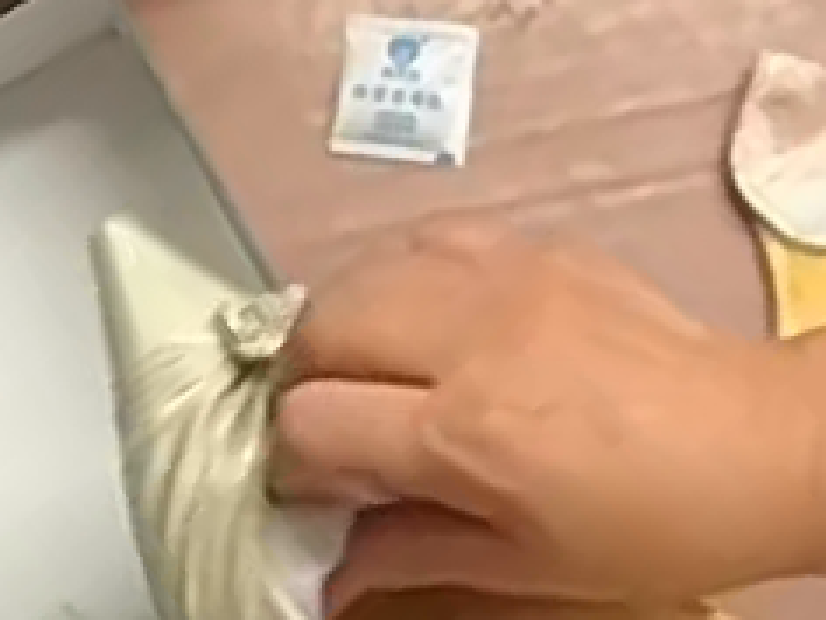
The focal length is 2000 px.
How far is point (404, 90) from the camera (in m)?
0.660
